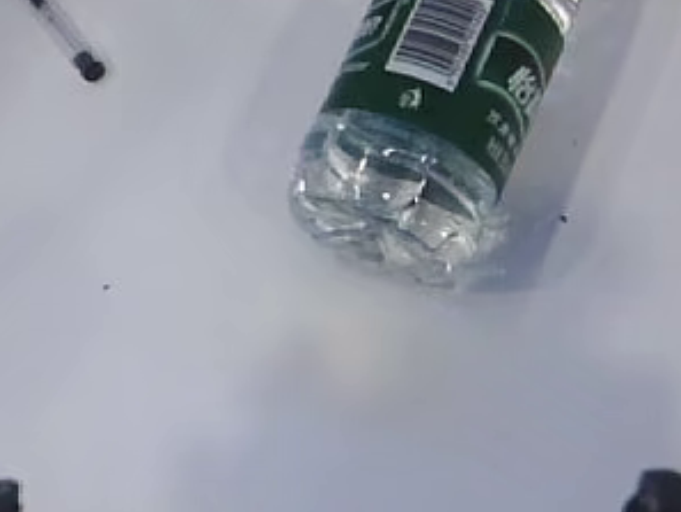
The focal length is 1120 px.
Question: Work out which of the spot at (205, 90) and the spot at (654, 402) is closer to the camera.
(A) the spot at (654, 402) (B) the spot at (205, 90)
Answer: (A) the spot at (654, 402)

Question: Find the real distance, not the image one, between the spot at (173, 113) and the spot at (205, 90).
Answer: 0.014 m

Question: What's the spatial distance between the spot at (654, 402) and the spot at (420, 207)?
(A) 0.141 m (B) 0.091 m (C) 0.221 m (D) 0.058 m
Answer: (B) 0.091 m

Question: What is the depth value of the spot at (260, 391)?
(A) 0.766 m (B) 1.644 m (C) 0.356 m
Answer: (C) 0.356 m

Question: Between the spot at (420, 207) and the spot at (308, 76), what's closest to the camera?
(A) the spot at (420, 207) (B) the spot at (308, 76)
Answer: (A) the spot at (420, 207)

